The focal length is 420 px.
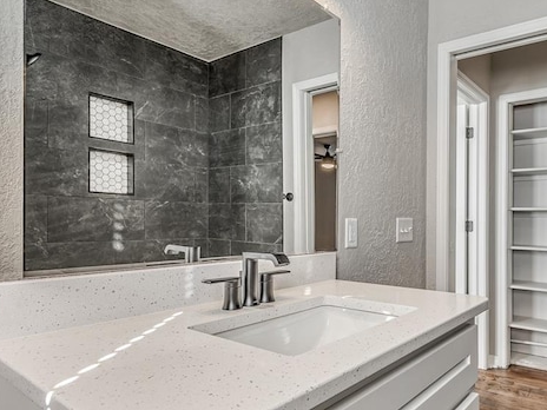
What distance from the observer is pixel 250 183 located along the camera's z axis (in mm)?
1323

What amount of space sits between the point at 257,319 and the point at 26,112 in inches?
26.5

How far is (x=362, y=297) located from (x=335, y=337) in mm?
140

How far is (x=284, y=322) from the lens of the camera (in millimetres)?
1120

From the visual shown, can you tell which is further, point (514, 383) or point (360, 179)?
point (514, 383)

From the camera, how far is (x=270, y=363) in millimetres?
676

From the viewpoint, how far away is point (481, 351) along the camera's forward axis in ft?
9.55

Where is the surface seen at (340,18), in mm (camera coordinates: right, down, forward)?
(264, -728, 1661)

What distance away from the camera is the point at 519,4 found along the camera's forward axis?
1.95m

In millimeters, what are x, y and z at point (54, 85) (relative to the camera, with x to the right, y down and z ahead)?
(-457, -250, 937)

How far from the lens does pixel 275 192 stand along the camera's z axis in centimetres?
140

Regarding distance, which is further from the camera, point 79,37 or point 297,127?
point 297,127

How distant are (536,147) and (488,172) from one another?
0.51 m

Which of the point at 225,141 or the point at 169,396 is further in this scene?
the point at 225,141

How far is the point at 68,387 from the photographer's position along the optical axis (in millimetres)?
599

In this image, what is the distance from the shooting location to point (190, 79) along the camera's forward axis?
119 cm

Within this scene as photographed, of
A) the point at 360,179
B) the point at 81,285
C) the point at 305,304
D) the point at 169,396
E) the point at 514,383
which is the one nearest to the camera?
the point at 169,396

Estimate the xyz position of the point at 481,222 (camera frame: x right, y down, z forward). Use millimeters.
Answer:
(1514, 125, 2954)

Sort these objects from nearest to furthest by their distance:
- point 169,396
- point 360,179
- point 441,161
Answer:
point 169,396, point 360,179, point 441,161

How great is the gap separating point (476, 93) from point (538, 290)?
145 cm

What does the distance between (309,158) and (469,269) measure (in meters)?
2.04

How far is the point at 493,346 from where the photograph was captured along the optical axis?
9.79 feet

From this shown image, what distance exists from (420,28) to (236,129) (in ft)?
4.69
